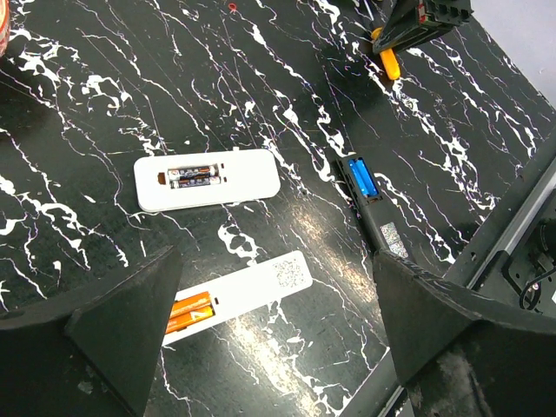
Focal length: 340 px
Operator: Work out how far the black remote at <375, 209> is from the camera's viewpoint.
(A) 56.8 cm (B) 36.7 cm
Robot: (B)
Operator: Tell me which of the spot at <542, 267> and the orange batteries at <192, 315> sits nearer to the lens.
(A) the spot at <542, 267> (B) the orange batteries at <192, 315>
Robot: (B)
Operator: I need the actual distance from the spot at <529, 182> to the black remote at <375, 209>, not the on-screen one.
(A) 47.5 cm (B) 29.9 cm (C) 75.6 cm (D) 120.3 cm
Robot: (B)
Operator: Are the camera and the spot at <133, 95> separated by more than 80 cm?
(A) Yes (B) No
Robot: (B)
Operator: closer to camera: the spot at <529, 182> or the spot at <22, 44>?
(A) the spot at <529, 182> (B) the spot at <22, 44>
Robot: (B)
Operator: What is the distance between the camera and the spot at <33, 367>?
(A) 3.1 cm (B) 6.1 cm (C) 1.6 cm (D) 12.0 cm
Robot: (B)
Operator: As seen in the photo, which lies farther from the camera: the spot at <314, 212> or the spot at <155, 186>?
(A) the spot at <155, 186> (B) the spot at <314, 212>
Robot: (B)
